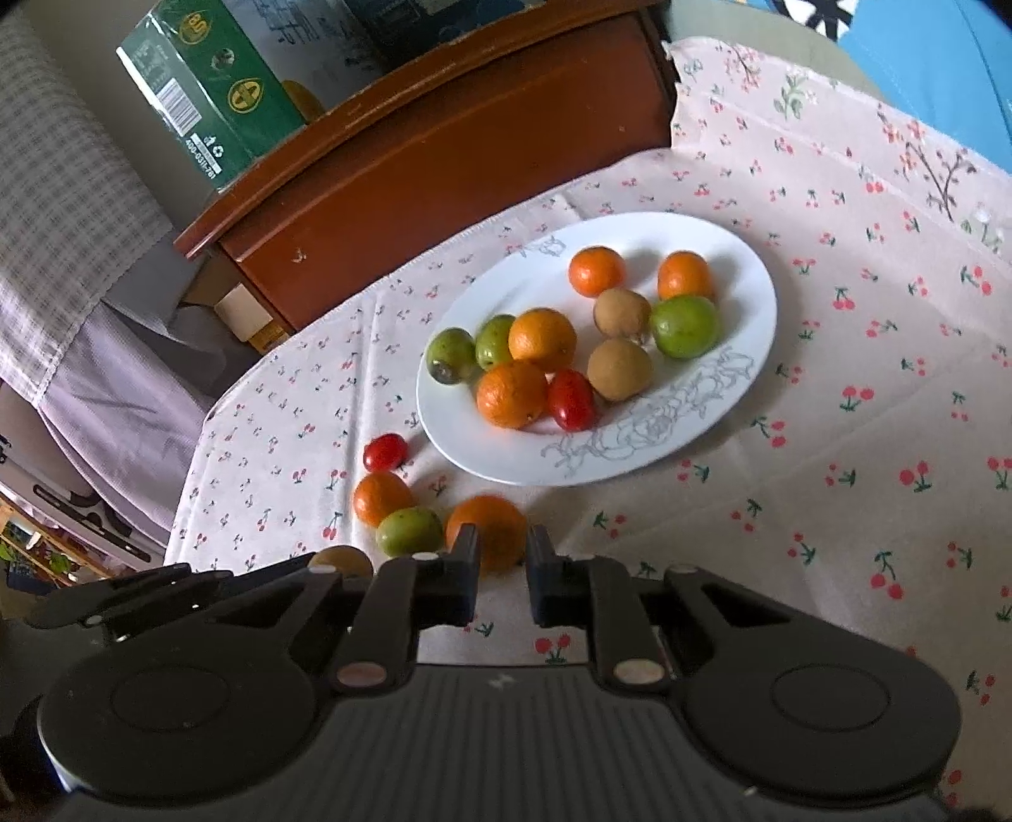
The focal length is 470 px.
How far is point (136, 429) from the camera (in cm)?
52.9
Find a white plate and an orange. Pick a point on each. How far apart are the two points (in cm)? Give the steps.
White plate: pixel (644, 429), depth ≈ 18.8 cm
Orange: pixel (514, 389), depth ≈ 21.2 cm
Difference across the image ≈ 5.6 cm
Depth difference = 21.2 - 18.8 = 2.4 cm
Straight-line distance = sqrt(difference across the image^2 + depth difference^2) = sqrt(5.6^2 + 2.4^2) = 6.1 cm
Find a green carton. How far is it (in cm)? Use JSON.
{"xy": [222, 90], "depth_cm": 25.9}
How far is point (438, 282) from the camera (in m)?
0.373
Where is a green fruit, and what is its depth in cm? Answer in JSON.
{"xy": [683, 324], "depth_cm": 19.2}
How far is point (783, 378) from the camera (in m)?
0.181
